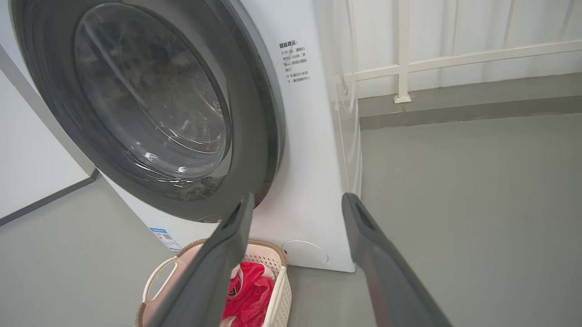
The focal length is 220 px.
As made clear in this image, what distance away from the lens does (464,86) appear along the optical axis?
106.4cm

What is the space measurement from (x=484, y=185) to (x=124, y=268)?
1211 mm

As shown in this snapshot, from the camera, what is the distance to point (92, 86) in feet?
1.33

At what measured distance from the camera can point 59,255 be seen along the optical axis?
3.073ft

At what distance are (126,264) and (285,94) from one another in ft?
2.83

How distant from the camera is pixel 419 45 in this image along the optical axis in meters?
0.97

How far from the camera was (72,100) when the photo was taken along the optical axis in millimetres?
404

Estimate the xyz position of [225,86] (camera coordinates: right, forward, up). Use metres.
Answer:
(-0.085, 0.295, 0.126)

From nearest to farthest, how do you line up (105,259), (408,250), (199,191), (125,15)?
(125,15)
(199,191)
(408,250)
(105,259)

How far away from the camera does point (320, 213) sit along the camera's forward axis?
42.9 cm

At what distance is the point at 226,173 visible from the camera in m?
0.40

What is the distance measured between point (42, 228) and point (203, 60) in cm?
162.4

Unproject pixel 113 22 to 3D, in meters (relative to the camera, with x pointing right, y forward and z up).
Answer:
(-0.261, 0.318, 0.237)

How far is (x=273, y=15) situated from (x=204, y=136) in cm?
26.9

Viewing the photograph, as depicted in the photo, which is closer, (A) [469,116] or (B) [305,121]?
(B) [305,121]

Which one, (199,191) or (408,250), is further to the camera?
(408,250)

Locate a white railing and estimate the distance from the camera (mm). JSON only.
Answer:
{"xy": [454, 58], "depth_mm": 945}

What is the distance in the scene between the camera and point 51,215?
1305mm
